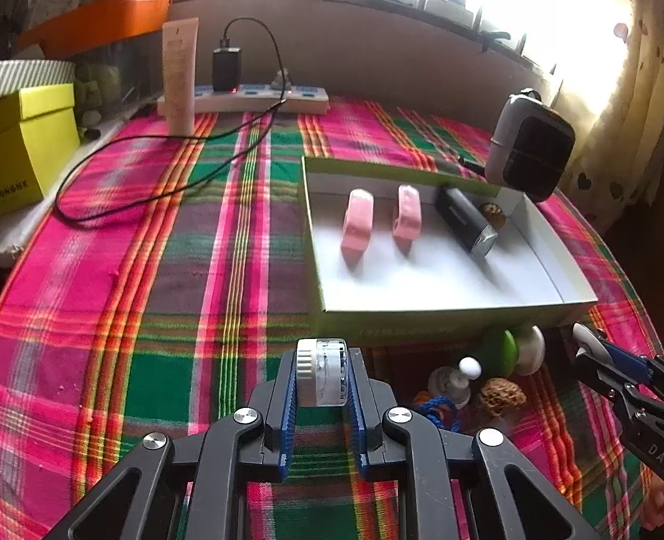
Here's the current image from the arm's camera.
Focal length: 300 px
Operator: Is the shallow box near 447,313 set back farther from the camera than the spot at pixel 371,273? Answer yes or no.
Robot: no
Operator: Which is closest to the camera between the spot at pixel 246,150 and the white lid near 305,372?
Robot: white lid near 305,372
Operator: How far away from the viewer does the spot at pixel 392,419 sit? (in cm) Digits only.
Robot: 7.3
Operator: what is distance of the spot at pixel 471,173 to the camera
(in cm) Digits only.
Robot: 34.8
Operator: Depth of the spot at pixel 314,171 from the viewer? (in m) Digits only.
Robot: 0.234
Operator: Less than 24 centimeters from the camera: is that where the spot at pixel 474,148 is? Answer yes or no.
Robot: no
